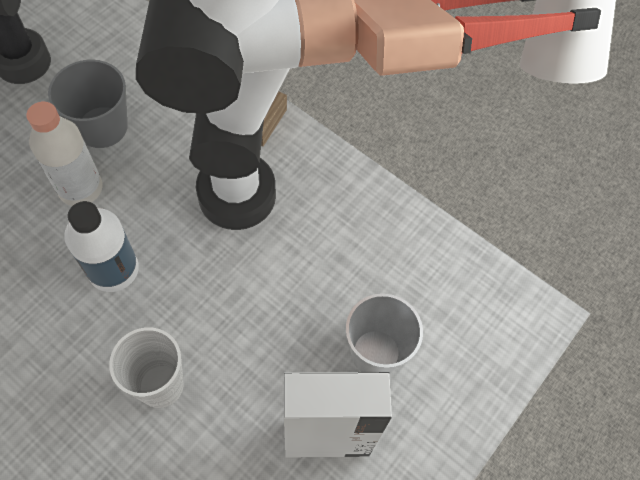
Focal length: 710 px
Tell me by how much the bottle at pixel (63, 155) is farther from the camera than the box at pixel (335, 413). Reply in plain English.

That's about 19 cm.

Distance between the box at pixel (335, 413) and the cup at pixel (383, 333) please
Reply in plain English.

Estimated: 24 cm.

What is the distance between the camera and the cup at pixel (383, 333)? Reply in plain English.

80 cm from the camera.

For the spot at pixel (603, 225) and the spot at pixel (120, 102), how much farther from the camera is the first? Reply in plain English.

About 106 cm further away.

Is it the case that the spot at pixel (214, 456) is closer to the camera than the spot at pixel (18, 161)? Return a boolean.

True

